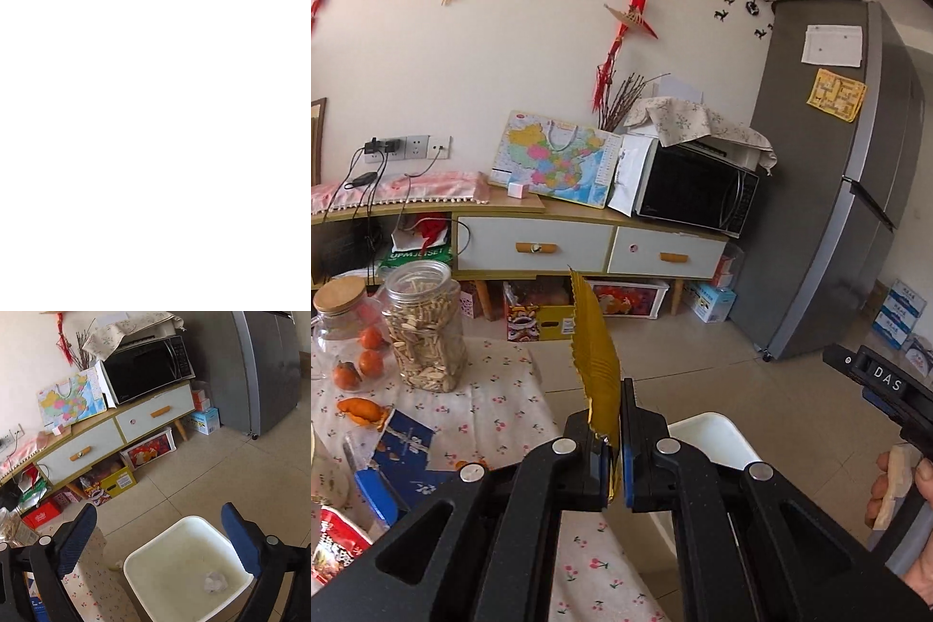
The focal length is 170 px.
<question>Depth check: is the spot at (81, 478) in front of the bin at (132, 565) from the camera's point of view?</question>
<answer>no</answer>
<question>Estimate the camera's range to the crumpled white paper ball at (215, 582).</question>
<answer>39.1 cm</answer>
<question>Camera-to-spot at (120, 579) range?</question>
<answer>54.9 cm</answer>
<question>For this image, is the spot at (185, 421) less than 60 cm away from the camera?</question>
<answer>no</answer>
